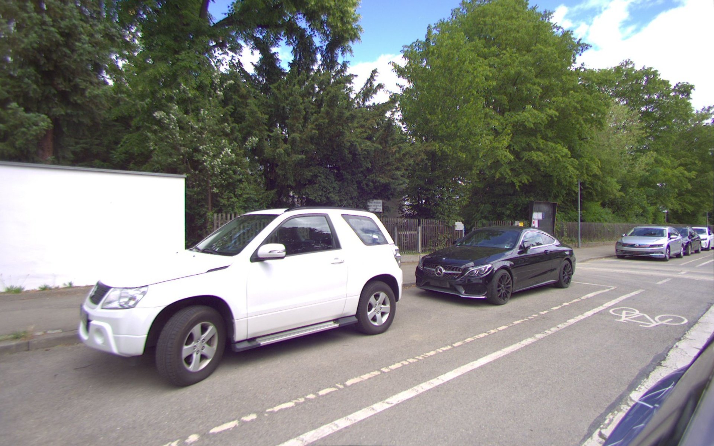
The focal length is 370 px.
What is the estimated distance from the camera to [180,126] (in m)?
10.5

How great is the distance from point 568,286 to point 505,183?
1131cm

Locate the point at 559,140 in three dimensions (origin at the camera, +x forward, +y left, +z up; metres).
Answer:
(18.81, -10.56, 3.83)

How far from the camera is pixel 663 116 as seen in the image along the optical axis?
3427 centimetres

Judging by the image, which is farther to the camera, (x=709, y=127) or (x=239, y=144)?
(x=709, y=127)

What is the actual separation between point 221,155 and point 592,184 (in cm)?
2126

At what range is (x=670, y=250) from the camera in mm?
15299

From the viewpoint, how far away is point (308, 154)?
1048 cm

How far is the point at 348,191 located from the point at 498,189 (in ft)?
34.6

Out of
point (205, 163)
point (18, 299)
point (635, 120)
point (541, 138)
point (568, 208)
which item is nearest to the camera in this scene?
point (18, 299)

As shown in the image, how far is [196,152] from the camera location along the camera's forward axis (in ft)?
32.0

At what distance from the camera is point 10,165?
6.82 metres

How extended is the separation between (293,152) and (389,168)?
3.06 metres

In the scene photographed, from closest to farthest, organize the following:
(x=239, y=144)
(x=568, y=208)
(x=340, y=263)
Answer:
(x=340, y=263), (x=239, y=144), (x=568, y=208)

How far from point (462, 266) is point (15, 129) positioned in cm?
908

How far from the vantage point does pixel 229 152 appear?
8693mm

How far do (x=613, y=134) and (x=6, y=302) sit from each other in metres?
38.7

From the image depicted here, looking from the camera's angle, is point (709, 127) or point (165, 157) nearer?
point (165, 157)

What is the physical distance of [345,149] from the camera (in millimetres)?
9970

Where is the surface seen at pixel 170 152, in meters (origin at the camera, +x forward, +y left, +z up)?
(9.36, 4.60, 1.60)

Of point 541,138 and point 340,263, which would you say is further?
point 541,138

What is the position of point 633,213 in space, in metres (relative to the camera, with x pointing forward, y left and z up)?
(28.32, -21.57, 0.43)

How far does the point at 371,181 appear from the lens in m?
11.1
